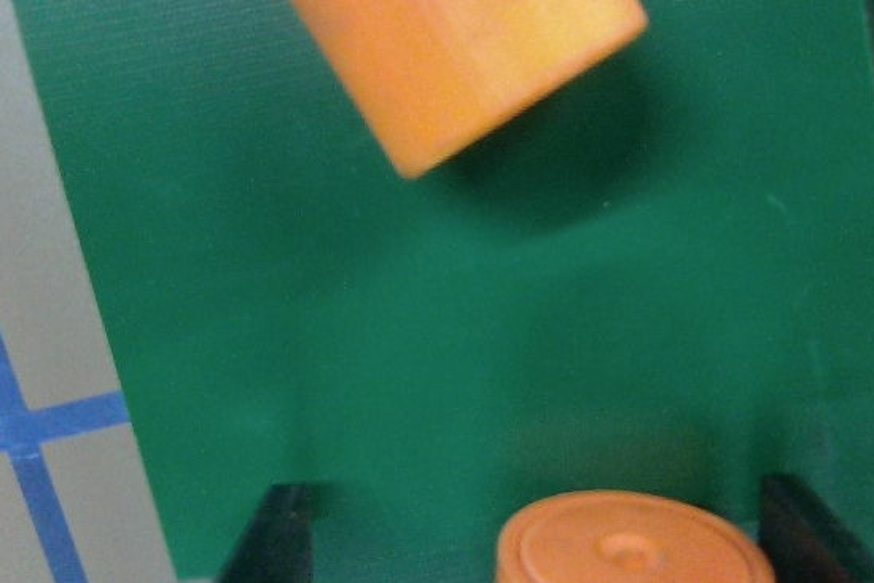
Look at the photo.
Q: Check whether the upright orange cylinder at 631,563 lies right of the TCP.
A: Yes.
